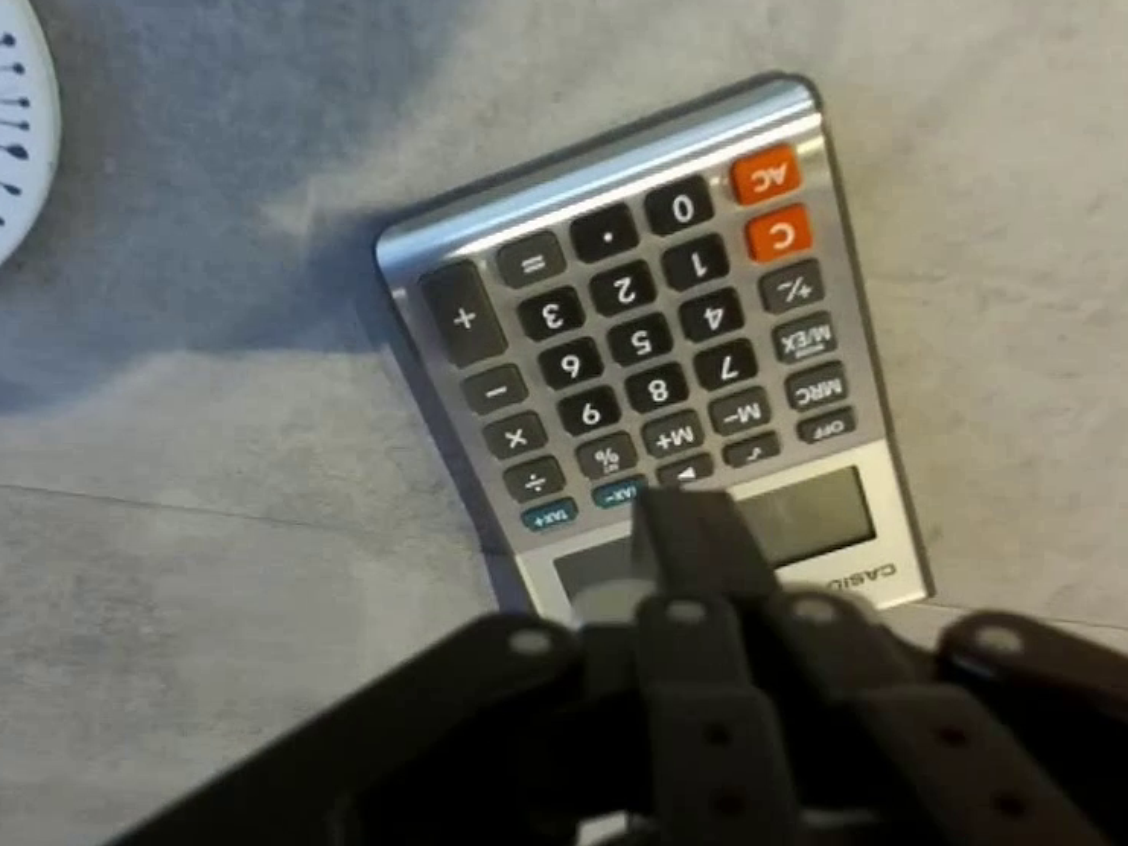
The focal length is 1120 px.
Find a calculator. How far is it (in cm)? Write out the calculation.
Pixel: (630, 285)
Opposite edges: (450, 432), (870, 330)
Apparent span = sqrt((870 - 450)^2 + (432 - 330)^2) = 432 px
True span: about 10.1 cm
Depth = focal length * true span / apparent span = 1120 * 10.1 / 432 = 26.2 cm
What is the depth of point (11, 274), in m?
0.256
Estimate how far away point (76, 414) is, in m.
0.278
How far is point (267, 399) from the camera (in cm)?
27.7
